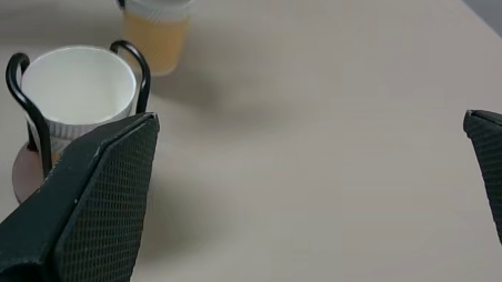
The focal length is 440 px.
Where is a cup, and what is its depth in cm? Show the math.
Pixel: (156, 13)
Opposite edges: (123, 15), (187, 30)
Span in pixels = √((187 - 123)² + (30 - 15)²) = 66 px
Real span ≈ 6.1 cm
Depth = focal length · real span / span in pixels = 440 · 6.1 / 66 = 40.7 cm
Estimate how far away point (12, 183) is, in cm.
33.8
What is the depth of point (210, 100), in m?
0.46
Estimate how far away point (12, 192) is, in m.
0.34
